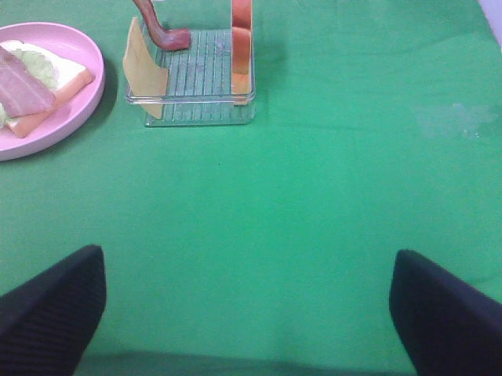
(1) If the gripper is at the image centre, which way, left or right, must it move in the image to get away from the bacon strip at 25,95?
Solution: Right
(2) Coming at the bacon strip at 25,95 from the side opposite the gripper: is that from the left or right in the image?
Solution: Left
